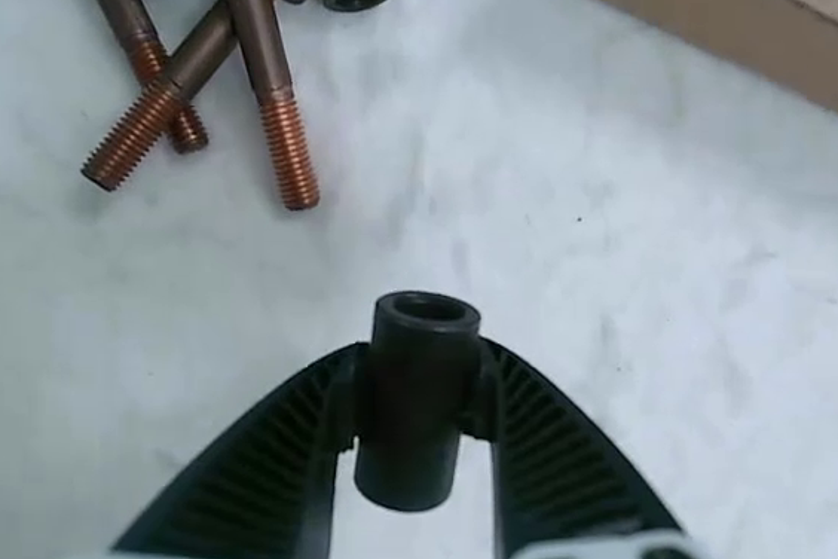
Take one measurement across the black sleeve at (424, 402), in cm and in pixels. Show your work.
Actual size ≈ 4.0 cm
Edges: (423, 510), (427, 293)
Size in the image = √((427 - 423)² + (510 - 293)²) = 217 px
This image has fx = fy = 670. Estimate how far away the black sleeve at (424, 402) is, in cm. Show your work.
Depth = focal length × actual size / size in the image = 670 × 4.0 / 217 = 12.4 cm
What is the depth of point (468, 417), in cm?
12.0
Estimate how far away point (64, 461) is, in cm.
17.1
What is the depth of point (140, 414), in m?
0.172
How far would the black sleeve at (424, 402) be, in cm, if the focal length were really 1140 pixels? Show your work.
Depth = focal length × actual size / size in the image = 1140 × 4.0 / 217 = 21.0 cm
